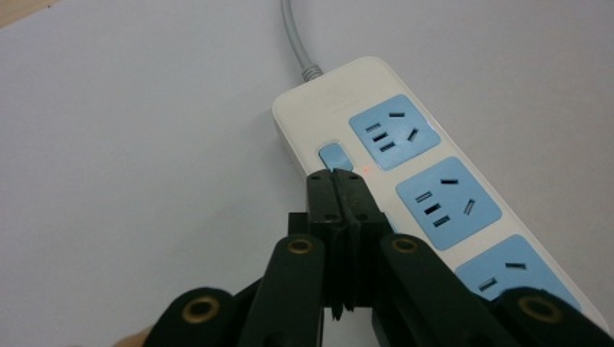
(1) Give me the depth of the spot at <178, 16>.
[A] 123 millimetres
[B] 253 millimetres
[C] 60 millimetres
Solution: B
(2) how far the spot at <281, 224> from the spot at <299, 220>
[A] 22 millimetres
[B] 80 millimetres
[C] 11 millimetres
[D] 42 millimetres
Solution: B
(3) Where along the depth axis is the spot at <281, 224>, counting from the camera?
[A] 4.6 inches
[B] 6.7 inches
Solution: B
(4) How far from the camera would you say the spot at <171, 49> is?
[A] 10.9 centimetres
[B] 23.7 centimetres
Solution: B
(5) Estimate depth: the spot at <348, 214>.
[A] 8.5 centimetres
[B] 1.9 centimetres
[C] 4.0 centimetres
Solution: A
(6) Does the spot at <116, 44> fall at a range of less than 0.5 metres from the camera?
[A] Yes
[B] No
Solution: A
